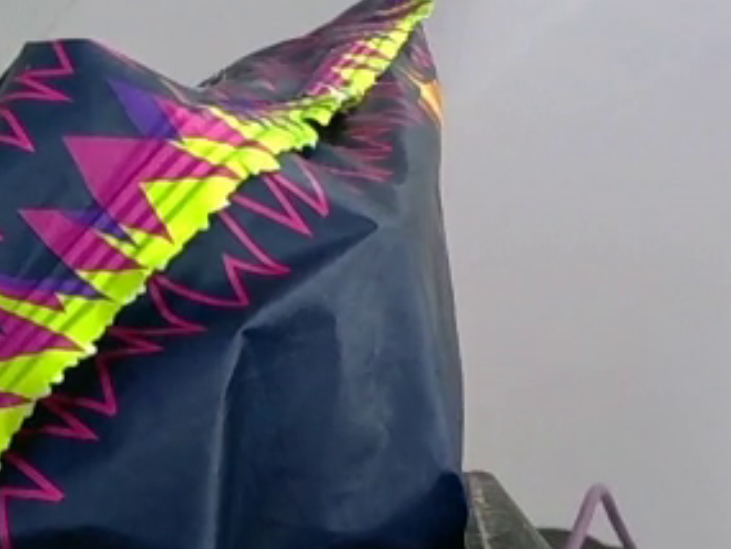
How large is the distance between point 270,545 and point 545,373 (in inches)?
25.41

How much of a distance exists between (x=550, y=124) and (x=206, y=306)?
0.627 metres

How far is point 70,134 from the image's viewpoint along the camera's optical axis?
100 mm

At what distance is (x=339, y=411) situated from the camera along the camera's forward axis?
0.346 feet

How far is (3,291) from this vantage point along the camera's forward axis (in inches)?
3.76

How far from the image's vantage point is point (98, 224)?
9.7 centimetres

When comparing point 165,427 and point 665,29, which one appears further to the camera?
point 665,29

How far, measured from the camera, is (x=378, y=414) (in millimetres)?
109

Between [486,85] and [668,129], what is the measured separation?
0.127 metres

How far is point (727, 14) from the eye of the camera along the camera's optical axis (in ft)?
2.149

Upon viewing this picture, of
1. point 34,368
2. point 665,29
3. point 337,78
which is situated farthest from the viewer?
point 665,29

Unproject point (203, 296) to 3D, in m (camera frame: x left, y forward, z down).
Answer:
(0.016, 0.101, 0.002)

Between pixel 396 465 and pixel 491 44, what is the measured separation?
0.627 metres

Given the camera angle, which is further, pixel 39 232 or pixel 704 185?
pixel 704 185

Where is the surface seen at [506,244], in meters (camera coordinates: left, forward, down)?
(-0.101, 0.724, -0.020)

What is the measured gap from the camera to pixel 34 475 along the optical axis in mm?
95

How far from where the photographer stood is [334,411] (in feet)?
0.345

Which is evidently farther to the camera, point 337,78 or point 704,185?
point 704,185

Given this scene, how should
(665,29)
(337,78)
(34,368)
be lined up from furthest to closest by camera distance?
(665,29) > (337,78) > (34,368)

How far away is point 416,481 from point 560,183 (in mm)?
615

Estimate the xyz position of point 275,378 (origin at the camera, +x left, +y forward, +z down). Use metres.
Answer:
(0.009, 0.103, 0.011)

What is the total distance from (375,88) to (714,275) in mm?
591

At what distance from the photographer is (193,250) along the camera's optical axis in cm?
10.1
